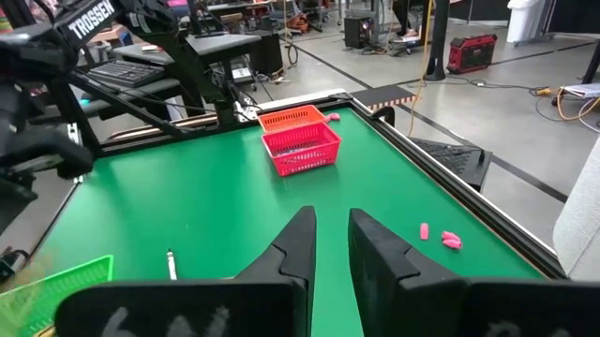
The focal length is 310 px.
Determine the axial distance between the fingertips and the green tray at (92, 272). In centimetres, please.
24.0 cm ahead.
For alignment with the green tray, how should the TCP move sideways and vertically in the tool frame, in centimetres?
Adjust 30.0 cm to the left and 22.2 cm down.
